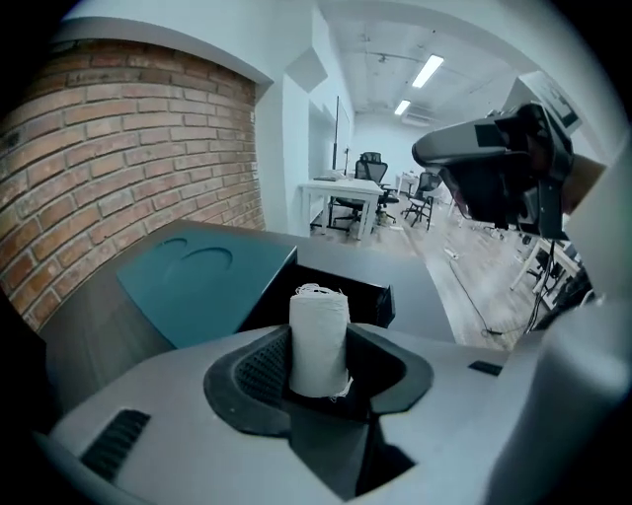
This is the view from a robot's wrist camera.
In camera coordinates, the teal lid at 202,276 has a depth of 5.2 inches.
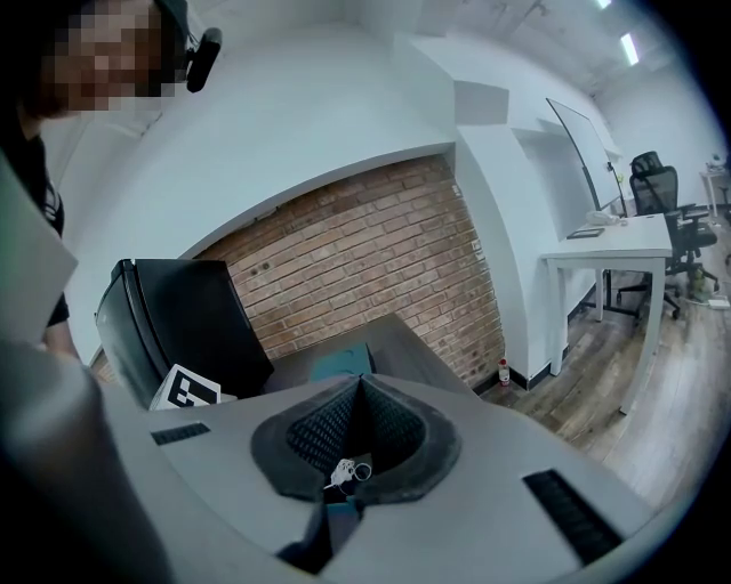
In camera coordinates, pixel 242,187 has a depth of 23.4 inches.
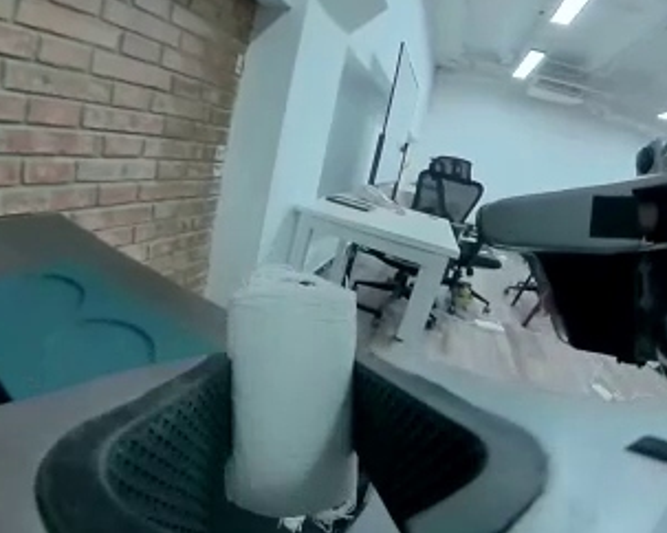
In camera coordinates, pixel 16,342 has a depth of 7.2 inches.
